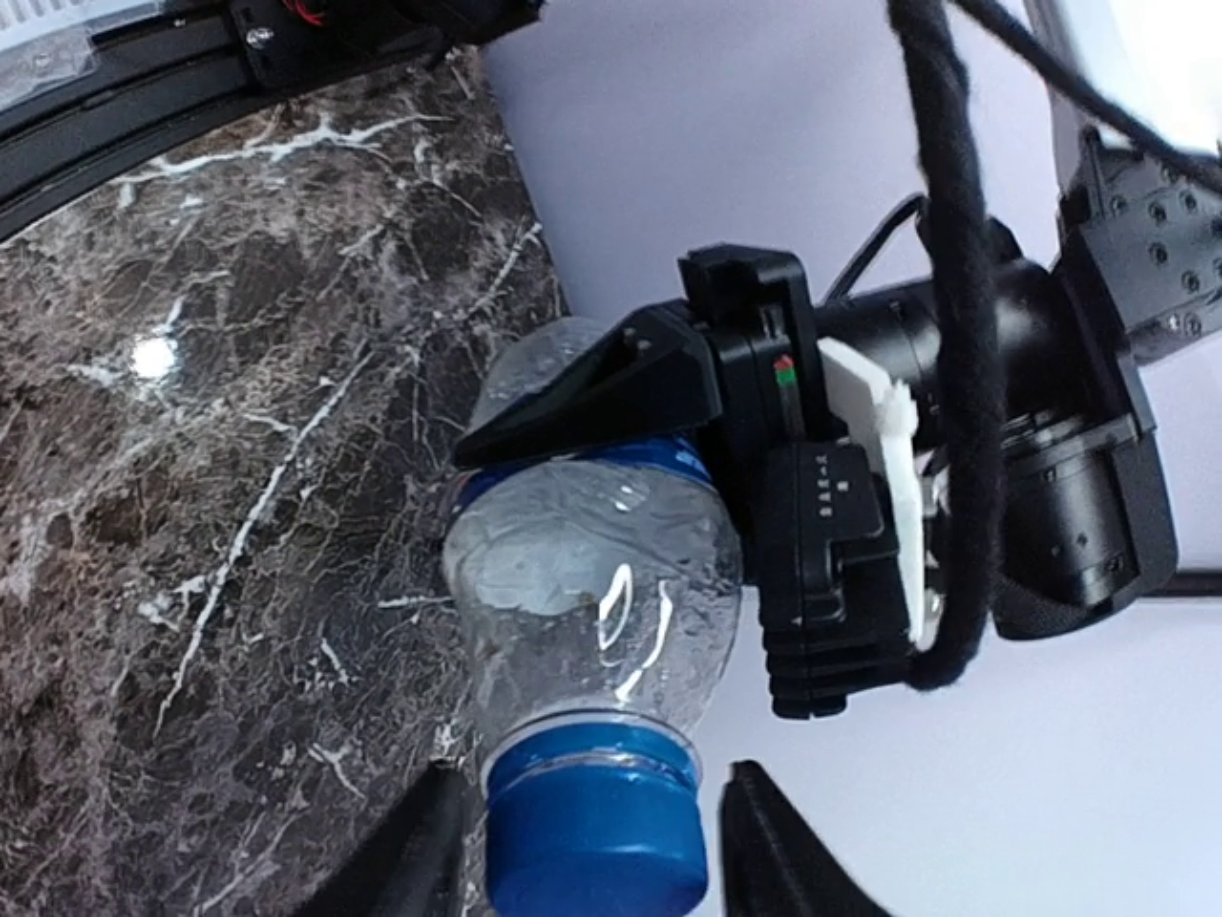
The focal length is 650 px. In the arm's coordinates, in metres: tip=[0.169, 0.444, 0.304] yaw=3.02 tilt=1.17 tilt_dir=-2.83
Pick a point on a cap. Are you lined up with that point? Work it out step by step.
Cap: pixel (594, 837)
Where the gripper would land, going straight down: (22, 564)
Error right in the picture ~ -0.023 m (measured parallel to the ground, though from here the point appears right of the landing spot)
Error up in the picture ~ 0.009 m (measured parallel to the ground, though from here the point appears below the landing spot)
Picture right, in the arm's axes = (cos(yaw), sin(yaw)) = (cos(3.02), sin(3.02)) = (-0.993, 0.121)
Picture up, in the arm's axes = (-sin(yaw), cos(yaw)) = (-0.121, -0.993)
Move = error right * picture right + error up * picture up = -0.023 * (-0.993, 0.121) + 0.009 * (-0.121, -0.993) = (0.022, -0.012) m
Goal = tip + move = (0.169, 0.444) + (0.022, -0.012) = (0.191, 0.432) m
Distance to move = sqrt(0.022**2 + (-0.012)**2) = 0.025 m
Lined up (within 0.02 m)? 0.025 >= 0.02, so no
